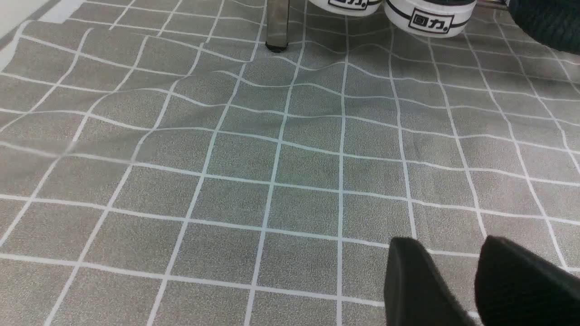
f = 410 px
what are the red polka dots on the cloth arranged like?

no polka dots, it has a white grid pattern

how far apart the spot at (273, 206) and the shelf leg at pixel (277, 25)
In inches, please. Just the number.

7.9

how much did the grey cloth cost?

can't tell from a photo

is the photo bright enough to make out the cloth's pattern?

yes, it's lit well enough

